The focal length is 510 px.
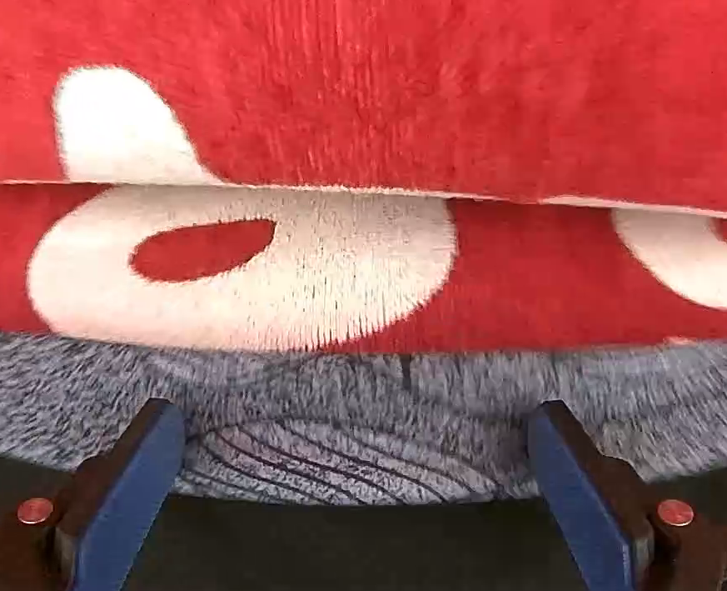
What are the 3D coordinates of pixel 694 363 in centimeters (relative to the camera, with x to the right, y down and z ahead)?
(11.4, 2.6, 14.9)

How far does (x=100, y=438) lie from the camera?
0.465 feet

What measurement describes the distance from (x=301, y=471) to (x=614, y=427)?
98 millimetres

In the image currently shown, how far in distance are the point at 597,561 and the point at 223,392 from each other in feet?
0.36

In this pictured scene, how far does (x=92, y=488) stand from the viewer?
8.9cm

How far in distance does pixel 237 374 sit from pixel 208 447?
0.02 metres

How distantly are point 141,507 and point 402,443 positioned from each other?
0.07 m

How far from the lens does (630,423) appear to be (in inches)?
5.77

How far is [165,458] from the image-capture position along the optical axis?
12.3 centimetres

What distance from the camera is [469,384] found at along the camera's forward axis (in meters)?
0.15

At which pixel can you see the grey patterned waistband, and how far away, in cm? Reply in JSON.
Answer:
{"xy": [366, 424], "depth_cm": 14.6}

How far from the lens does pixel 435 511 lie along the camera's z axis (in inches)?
5.50

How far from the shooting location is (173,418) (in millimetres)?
131

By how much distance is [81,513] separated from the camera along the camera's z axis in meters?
0.08

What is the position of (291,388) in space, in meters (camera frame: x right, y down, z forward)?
(-0.021, 0.028, 0.147)
